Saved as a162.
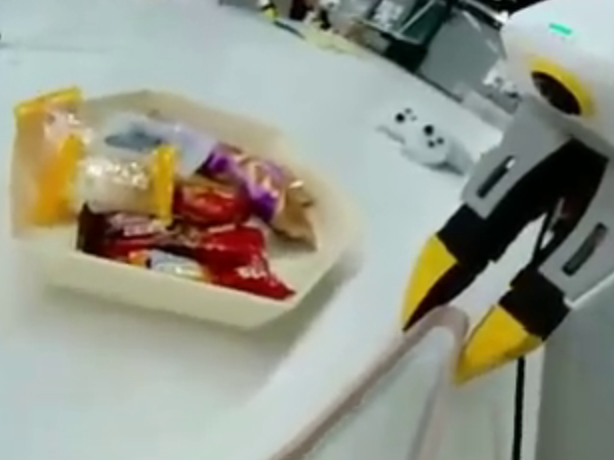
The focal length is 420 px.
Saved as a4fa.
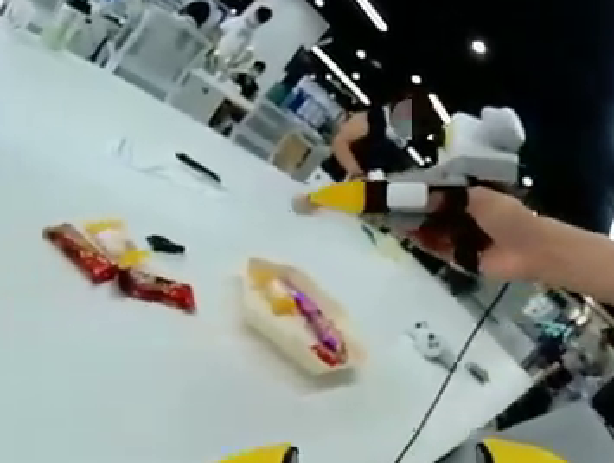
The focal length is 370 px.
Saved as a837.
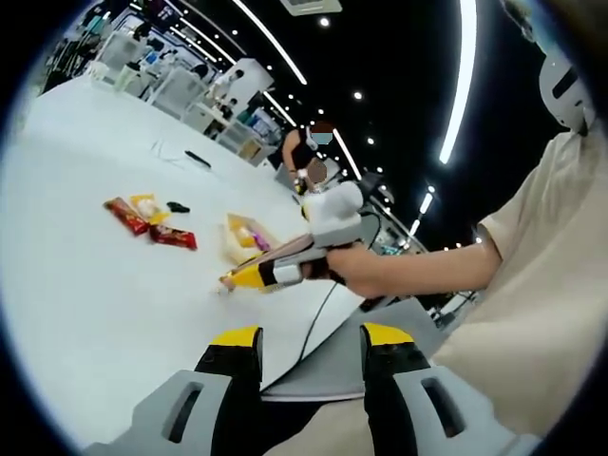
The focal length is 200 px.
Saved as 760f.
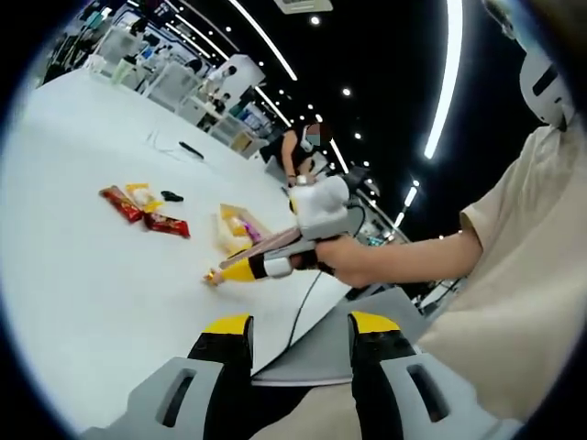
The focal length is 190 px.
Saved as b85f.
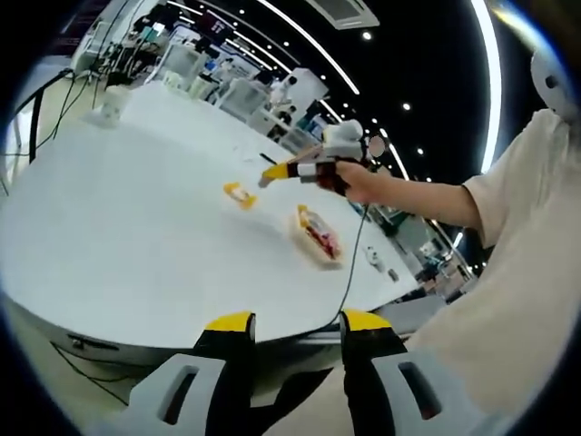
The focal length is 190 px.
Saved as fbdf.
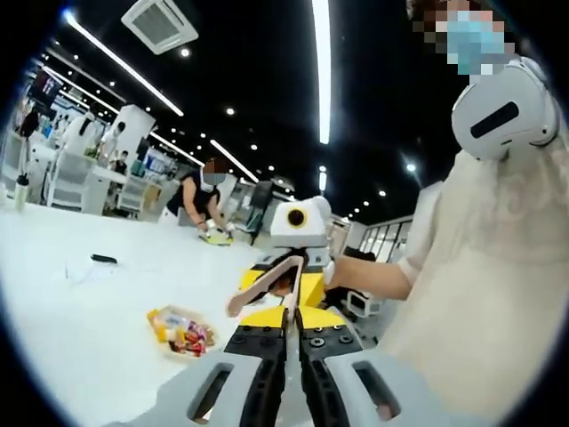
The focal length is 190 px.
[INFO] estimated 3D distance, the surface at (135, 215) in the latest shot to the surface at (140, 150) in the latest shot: 140.4 cm
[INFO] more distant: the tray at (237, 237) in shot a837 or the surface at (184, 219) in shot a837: the tray at (237, 237) in shot a837
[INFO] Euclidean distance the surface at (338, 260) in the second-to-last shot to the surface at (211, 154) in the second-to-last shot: 48.5 cm
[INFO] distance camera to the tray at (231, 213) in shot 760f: 47.1 cm
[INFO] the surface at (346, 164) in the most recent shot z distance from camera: 375.8 cm
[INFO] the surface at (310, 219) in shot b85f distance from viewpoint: 60.2 cm
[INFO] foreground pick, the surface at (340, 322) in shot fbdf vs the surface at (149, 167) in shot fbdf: the surface at (340, 322) in shot fbdf
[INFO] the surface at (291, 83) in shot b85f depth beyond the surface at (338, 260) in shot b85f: 310.5 cm
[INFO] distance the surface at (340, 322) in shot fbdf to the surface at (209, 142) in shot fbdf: 580.0 cm
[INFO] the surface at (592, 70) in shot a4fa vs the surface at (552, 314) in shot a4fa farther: the surface at (552, 314) in shot a4fa
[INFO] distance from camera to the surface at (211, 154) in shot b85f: 49.1 cm
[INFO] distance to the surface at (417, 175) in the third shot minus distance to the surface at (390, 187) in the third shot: -126.8 cm
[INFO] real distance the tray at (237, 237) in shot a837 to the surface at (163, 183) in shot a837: 22.0 cm
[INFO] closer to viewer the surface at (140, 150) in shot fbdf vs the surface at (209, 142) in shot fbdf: the surface at (140, 150) in shot fbdf
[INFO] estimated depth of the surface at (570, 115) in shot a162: 13.1 cm
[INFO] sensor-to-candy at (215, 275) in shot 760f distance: 25.8 cm
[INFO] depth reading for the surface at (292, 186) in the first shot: 27.5 cm
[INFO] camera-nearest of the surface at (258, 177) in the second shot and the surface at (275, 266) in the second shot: the surface at (275, 266) in the second shot
